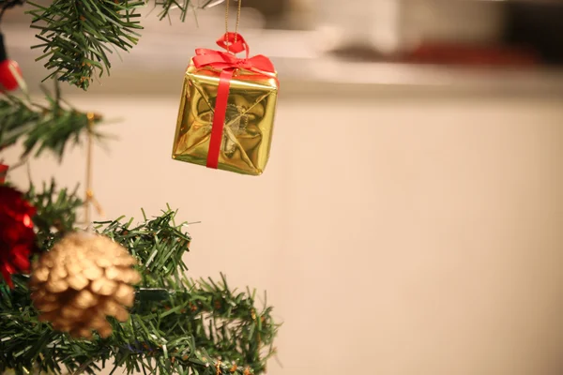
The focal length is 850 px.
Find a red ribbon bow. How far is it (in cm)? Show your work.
Position in the image: (225, 81)
Opposite edges: (208, 167), (237, 34)
Span in the image = sqrt((237 - 208)^2 + (167 - 34)^2) = 136 px
Real span ≈ 6.4 cm
Depth = focal length * real span / span in the image = 850 * 6.4 / 136 = 40.0 cm
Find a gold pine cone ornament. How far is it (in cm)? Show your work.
Position in the image: (83, 284)
Opposite edges: (38, 309), (132, 257)
Span in the image = sqrt((132 - 38)^2 + (309 - 257)^2) = 107 px
Real span ≈ 4.6 cm
Depth = focal length * real span / span in the image = 850 * 4.6 / 107 = 36.5 cm
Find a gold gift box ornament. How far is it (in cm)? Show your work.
Position in the image: (226, 110)
Opposite edges: (220, 168), (235, 33)
Span in the image = sqrt((235 - 220)^2 + (168 - 33)^2) = 136 px
Real span ≈ 6.3 cm
Depth = focal length * real span / span in the image = 850 * 6.3 / 136 = 39.4 cm
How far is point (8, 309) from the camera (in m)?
0.380
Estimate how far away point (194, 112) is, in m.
0.393
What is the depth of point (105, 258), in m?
0.358
